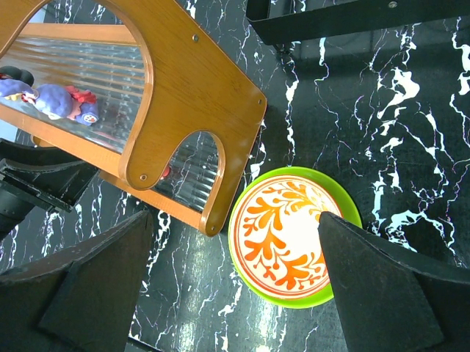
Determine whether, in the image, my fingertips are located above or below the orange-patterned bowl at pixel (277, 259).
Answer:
above
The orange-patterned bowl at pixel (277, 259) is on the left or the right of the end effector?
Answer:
right
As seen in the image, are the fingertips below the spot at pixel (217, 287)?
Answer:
nope
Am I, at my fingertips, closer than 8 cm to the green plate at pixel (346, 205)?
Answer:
nope
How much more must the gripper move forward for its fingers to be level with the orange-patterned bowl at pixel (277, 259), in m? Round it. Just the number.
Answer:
0.05
